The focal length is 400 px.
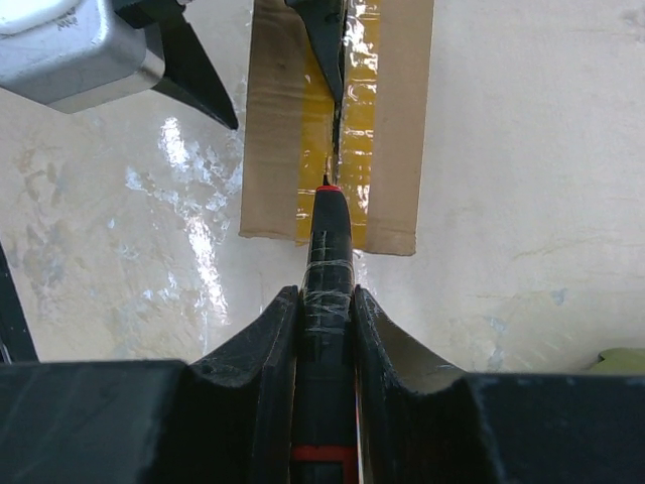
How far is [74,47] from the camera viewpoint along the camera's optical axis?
100 mm

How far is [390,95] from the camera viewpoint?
0.25 m

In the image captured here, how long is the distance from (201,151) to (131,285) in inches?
5.84

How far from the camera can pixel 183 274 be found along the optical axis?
1.276ft

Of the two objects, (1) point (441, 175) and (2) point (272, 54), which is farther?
(1) point (441, 175)

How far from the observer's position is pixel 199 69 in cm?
23.6

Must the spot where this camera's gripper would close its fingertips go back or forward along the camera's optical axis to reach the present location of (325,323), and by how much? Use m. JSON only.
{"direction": "back", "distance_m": 0.023}

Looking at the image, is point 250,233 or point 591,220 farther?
point 591,220

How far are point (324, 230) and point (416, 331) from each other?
276mm

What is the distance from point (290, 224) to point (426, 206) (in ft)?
0.61

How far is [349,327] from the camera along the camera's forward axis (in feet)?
0.42

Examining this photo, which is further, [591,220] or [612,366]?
[591,220]

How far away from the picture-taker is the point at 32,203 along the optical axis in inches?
14.93

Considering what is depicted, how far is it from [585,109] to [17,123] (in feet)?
1.81

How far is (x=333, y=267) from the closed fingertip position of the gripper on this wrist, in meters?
0.01

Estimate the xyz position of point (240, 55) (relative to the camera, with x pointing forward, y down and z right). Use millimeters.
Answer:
(378, -184, -86)

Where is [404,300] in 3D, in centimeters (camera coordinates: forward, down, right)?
(39.7, 5.3, 7.4)

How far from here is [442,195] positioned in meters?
0.39

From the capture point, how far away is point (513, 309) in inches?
15.78

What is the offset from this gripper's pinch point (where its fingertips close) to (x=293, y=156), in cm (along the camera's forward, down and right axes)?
(10.1, -7.5, -2.2)

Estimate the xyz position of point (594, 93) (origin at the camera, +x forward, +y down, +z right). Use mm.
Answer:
(389, -154, 262)

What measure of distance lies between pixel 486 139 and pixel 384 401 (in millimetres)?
375

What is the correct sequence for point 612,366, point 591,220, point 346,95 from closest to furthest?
1. point 346,95
2. point 612,366
3. point 591,220

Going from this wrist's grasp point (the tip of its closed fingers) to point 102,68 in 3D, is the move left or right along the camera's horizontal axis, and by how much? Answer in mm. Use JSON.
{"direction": "left", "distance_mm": 62}

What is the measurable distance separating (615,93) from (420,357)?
441 mm

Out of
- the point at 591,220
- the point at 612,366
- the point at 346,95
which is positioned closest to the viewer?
the point at 346,95

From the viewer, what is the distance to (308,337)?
0.406 ft
